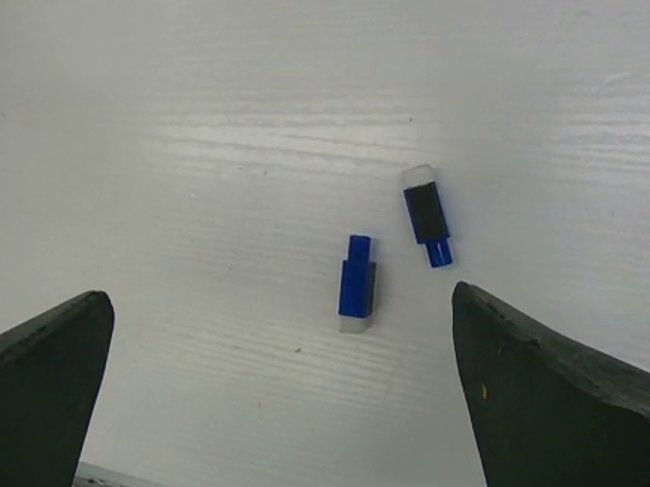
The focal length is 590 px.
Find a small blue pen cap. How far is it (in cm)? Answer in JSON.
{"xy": [359, 274], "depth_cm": 23.8}
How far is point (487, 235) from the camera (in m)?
0.23
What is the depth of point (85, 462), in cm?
30.2
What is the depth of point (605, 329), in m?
0.22
